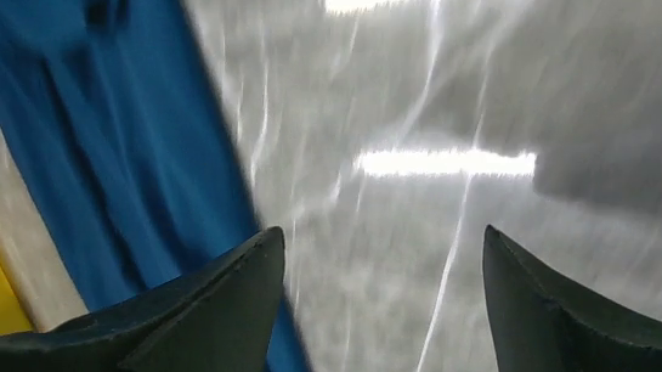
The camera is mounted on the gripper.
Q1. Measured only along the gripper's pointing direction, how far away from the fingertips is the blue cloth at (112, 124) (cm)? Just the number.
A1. 11.5

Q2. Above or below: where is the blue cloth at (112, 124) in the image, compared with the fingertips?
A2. above

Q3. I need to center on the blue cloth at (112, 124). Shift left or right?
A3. left

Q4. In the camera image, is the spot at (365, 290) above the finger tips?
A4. no

